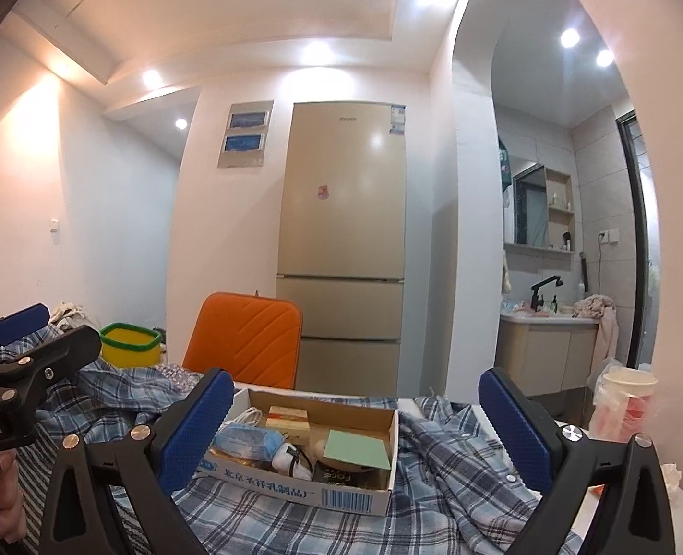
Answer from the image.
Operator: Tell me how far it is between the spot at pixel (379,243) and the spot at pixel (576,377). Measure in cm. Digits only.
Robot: 135.7
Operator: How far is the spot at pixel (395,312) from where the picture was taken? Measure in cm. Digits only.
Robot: 117.3
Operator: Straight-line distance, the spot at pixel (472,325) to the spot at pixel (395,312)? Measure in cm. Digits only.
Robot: 38.3
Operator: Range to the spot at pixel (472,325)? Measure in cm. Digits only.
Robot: 123.2
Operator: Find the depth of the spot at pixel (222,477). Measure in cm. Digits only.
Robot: 24.8
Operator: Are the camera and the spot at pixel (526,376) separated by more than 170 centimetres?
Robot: no
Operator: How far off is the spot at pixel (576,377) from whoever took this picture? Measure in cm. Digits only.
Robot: 119.8
